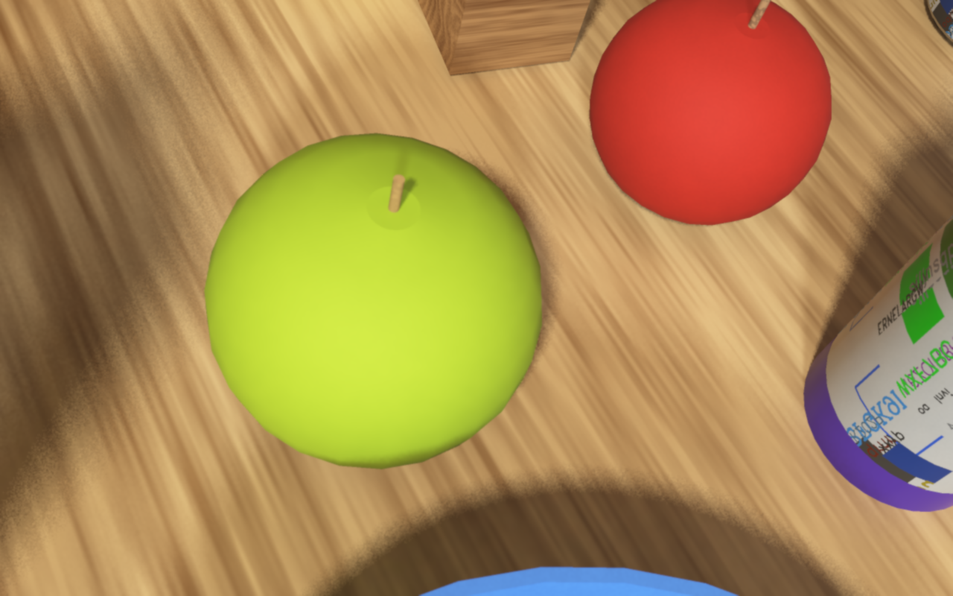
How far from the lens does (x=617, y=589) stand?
0.199m

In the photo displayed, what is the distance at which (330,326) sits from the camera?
212 millimetres

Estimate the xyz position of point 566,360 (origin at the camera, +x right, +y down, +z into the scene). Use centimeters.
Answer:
(2.7, 1.9, 29.9)

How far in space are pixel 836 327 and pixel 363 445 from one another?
175 mm

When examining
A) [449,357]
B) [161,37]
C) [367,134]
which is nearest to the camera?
[449,357]

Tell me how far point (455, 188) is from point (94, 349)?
11.6cm

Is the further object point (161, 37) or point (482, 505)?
point (161, 37)

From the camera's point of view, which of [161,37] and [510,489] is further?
[161,37]

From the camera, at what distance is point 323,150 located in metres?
0.234

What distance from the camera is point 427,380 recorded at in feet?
0.714

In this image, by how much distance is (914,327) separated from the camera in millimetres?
254

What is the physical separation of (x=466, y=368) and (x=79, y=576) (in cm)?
10.9

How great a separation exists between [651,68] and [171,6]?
171 mm

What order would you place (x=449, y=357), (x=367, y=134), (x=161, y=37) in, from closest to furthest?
(x=449, y=357) → (x=367, y=134) → (x=161, y=37)

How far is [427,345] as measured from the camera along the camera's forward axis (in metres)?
0.215

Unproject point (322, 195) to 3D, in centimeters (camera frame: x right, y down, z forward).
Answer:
(-3.4, -2.3, 22.1)

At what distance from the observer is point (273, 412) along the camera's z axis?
0.227m

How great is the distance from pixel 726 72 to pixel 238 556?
186 mm

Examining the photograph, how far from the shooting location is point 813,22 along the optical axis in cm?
40.7

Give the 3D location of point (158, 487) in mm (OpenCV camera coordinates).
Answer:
(-82, 49, 257)

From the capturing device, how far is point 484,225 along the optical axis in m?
0.228

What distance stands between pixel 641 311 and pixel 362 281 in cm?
12.7

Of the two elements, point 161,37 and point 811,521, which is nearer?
point 811,521
